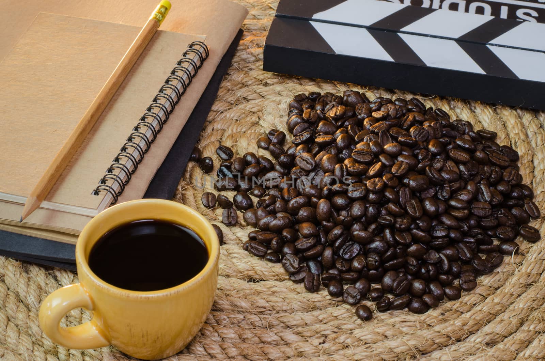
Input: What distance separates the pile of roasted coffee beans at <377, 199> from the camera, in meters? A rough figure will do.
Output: 0.44 meters.
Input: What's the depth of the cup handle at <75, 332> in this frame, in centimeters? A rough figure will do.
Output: 35 centimeters.
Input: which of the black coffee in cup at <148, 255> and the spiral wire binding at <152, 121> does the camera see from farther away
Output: The spiral wire binding.
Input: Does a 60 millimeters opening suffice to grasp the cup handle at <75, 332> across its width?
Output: Yes.
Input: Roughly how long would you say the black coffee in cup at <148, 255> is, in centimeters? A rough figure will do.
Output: 6 centimeters.
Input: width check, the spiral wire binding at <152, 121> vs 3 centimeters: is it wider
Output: No.
